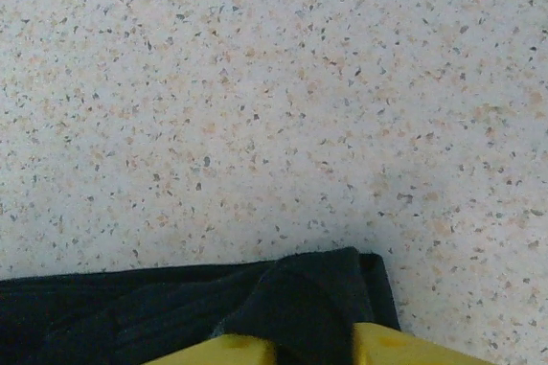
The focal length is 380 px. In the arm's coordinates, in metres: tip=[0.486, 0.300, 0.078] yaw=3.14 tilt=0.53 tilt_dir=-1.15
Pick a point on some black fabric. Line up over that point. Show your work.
Black fabric: at (75, 330)
Going straight down, the gripper lands at: (313, 341)
Gap right in the image ~ -0.118 m
Gap up in the image ~ -0.018 m, ignoring height (the point only appears above the landing spot because of the viewpoint)
Image right, in the arm's axes = (cos(yaw), sin(yaw)) = (cos(3.14), sin(3.14)) = (-1.000, 0.002)
Image up, in the arm's axes = (-sin(yaw), cos(yaw)) = (-0.002, -1.000)
Move = gap right * image right + gap up * image up = -0.118 * (-1.000, 0.002) + (-0.018) * (-0.002, -1.000) = (0.118, 0.018) m
Target = tip + move = (0.486, 0.300) + (0.118, 0.018) = (0.604, 0.318) m
Distance to move = sqrt(0.118**2 + 0.018**2) = 0.119 m
Lined up to begin with (within 0.02 m)? 0.119 >= 0.02, so no
